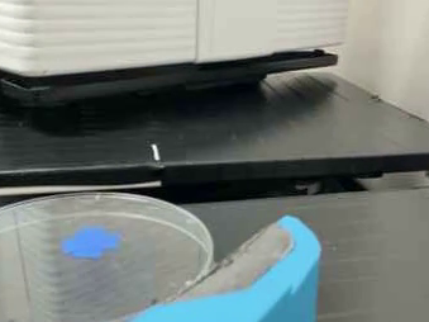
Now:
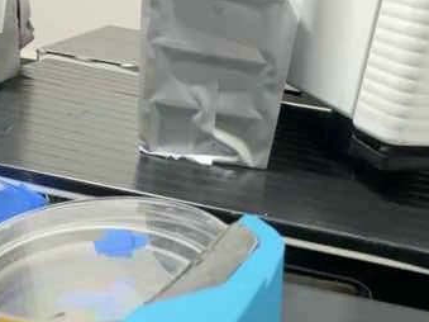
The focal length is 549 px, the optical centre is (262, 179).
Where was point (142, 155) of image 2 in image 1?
out of view
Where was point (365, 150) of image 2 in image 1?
[13, 89]
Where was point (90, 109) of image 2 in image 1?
out of view
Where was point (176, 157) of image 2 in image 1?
out of view
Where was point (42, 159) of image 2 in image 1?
out of view
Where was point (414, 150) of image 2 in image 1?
[63, 79]
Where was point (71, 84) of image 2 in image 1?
out of view
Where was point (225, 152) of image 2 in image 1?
out of view
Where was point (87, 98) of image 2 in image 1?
out of view
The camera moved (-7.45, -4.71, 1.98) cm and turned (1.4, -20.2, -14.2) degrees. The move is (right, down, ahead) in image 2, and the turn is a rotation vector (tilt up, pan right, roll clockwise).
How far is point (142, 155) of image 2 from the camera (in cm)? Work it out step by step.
In image 1: out of view, so can't triangulate
Estimated depth: about 36.5 cm
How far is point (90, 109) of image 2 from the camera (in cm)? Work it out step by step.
In image 1: out of view, so can't triangulate
Estimated depth: about 43.8 cm
